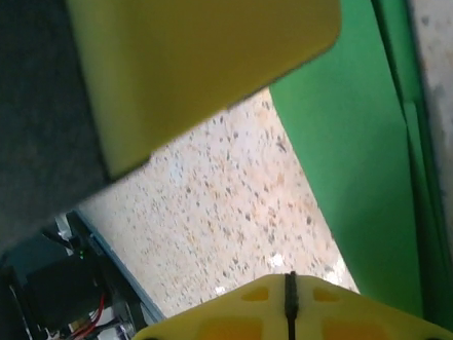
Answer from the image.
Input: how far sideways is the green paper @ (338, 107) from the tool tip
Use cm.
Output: 1.0cm right.
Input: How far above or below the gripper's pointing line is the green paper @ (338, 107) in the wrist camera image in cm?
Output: About 4.1cm up.
